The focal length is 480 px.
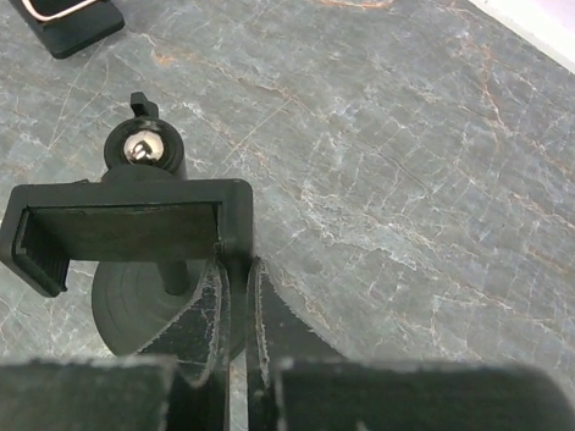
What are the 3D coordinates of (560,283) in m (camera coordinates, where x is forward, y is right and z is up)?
(0.352, 0.192, -0.048)

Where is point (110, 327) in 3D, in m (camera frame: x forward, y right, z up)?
(0.292, -0.111, -0.070)

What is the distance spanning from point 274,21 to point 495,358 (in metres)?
0.322

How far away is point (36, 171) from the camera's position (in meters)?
0.340

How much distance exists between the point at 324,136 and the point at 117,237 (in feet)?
0.841

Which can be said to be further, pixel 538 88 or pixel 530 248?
pixel 538 88

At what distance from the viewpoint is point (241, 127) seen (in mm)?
375

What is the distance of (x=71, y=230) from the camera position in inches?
5.66

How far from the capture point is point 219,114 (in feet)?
1.240

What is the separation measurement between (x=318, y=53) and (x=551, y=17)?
8.61 inches

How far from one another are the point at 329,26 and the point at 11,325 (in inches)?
13.81

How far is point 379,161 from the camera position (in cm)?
37.7

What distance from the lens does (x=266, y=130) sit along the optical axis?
377mm

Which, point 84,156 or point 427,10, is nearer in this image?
point 84,156

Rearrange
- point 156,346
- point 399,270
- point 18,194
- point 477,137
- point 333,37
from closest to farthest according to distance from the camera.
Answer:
point 156,346, point 18,194, point 399,270, point 477,137, point 333,37

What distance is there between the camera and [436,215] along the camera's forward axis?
363mm

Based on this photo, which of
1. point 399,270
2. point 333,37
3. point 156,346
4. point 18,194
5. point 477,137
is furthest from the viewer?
point 333,37

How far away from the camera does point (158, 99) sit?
1.239 ft

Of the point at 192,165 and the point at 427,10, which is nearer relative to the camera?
the point at 192,165

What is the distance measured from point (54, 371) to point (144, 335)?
27.2 centimetres

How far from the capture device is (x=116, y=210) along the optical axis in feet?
0.444

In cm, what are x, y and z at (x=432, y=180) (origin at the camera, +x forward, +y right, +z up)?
(37.5, 11.1, 2.7)

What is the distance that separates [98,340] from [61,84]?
0.211 meters
